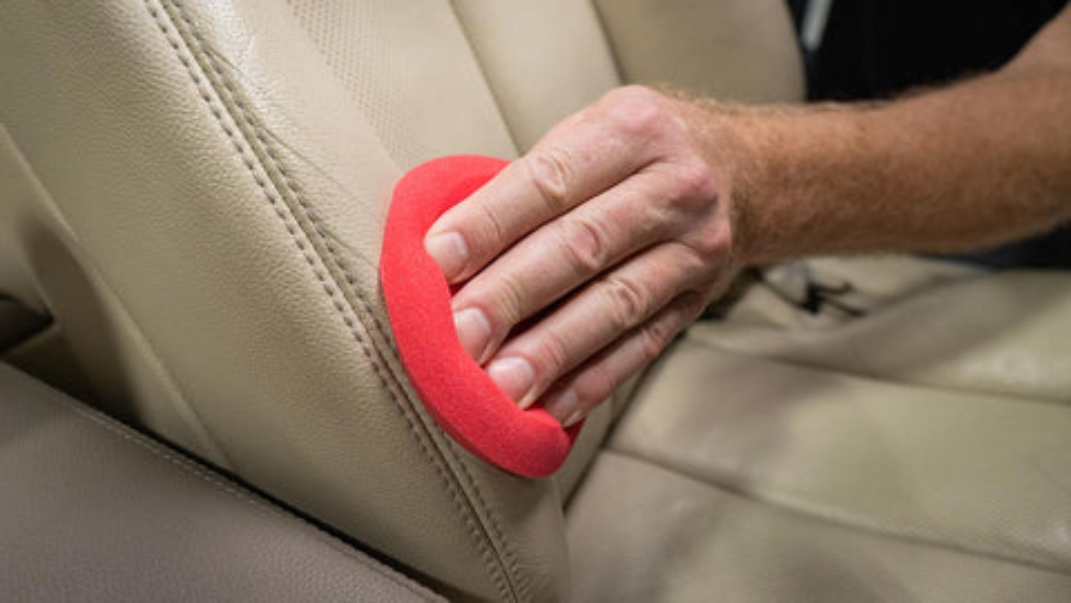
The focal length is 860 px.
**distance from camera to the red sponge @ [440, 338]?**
30.9 centimetres

